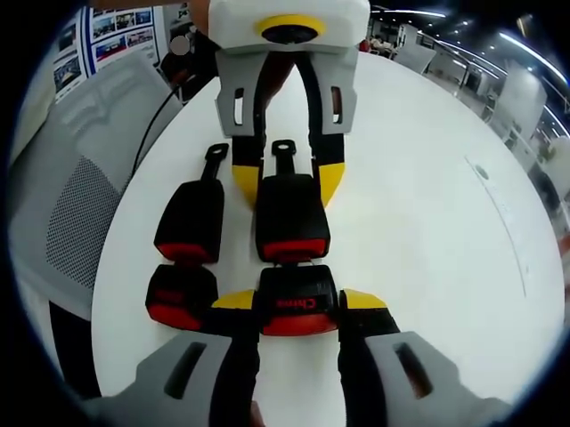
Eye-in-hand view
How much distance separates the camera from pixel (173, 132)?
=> It's about 267mm away.
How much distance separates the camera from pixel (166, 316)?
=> It's about 91mm away.
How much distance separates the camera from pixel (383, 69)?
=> It's about 498mm away.
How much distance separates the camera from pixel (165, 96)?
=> It's about 280mm away.
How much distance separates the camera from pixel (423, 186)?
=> It's about 207mm away.
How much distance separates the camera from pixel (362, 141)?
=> It's about 252mm away.
